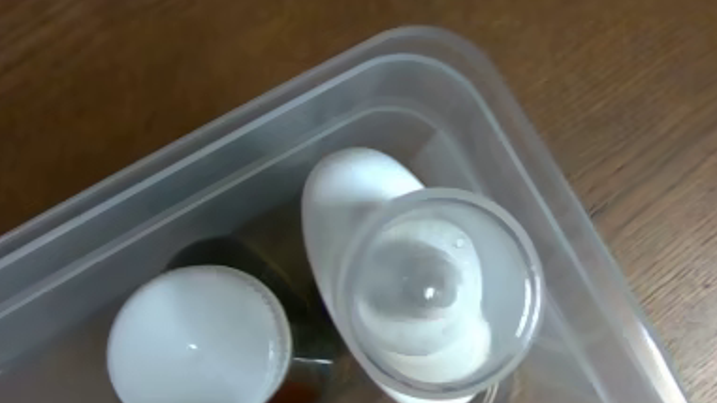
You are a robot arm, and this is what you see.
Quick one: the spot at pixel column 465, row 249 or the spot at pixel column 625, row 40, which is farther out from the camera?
the spot at pixel column 625, row 40
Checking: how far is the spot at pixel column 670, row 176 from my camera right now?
about 236 millimetres
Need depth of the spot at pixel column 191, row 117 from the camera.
about 232 millimetres
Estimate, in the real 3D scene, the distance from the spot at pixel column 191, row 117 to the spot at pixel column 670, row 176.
about 188 millimetres
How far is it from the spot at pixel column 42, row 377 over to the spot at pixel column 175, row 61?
about 120 millimetres
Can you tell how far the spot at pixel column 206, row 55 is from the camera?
about 235 millimetres
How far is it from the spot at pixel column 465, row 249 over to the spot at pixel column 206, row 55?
about 150 millimetres
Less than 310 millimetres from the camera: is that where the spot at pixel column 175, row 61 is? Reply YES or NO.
YES
